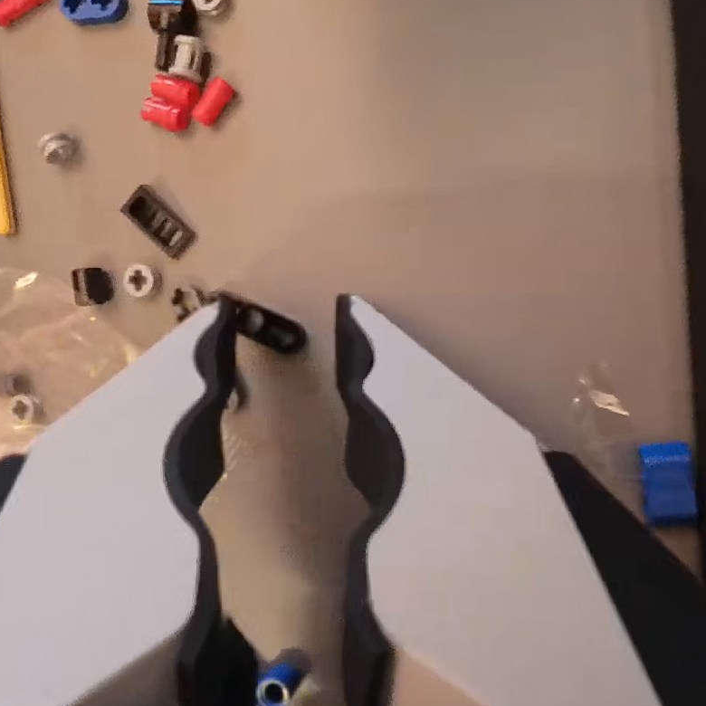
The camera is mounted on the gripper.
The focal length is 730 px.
Query: Estimate the real-world distance between the point at column 168, row 141 and the point at column 26, row 624. In cm, please. A rough figure will do.
Result: approx. 12 cm
Query: Where along the depth axis is the point at column 168, row 141, counting from the camera, in cm? A rough figure will do.
Result: approx. 16 cm
Query: How far away from the viewer does the point at column 161, row 310 sit, in cm? A rough figure will do.
Result: approx. 16 cm
Query: Tell me if the point at column 147, row 548 is beyond 10 cm from the camera. (Y/N)
Result: N
